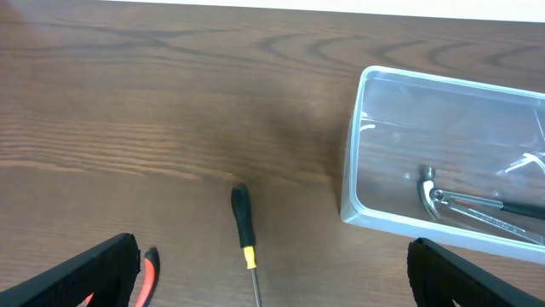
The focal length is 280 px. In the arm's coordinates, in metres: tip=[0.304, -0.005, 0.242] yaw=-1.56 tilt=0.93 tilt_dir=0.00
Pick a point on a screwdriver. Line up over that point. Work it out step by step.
Screwdriver: pixel (241, 204)
Spot straight below the gripper: (267, 282)
Error right in the image ≈ -0.034 m
Error up in the image ≈ 0.089 m
Image right, in the arm's axes = (cos(yaw), sin(yaw)) = (cos(-1.56), sin(-1.56)) = (0.011, -1.000)
Image up, in the arm's axes = (-sin(yaw), cos(yaw)) = (1.000, 0.011)
Move = error right × image right + error up × image up = -0.034 × (0.011, -1.000) + 0.089 × (1.000, 0.011) = (0.089, 0.035) m
Goal = tip + move = (0.304, -0.005) + (0.089, 0.035) = (0.393, 0.030) m
Length of the move = √(0.089² + 0.035²) = 0.096 m
Lined up before the move (within 0.02 m)? 0.096 ≥ 0.02, so no
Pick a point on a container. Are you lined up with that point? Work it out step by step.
Container: pixel (453, 124)
Spot straight below the gripper: (267, 282)
Error right in the image ≈ 0.271 m
Error up in the image ≈ 0.214 m
Image right, in the arm's axes = (cos(yaw), sin(yaw)) = (cos(-1.56), sin(-1.56)) = (0.011, -1.000)
Image up, in the arm's axes = (-sin(yaw), cos(yaw)) = (1.000, 0.011)
Move = error right × image right + error up × image up = 0.271 × (0.011, -1.000) + 0.214 × (1.000, 0.011) = (0.217, -0.269) m
Goal = tip + move = (0.304, -0.005) + (0.217, -0.269) = (0.521, -0.274) m
Length of the move = √(0.217² + (-0.269)²) = 0.346 m
Lined up (within 0.02 m)? 0.346 ≥ 0.02, so no
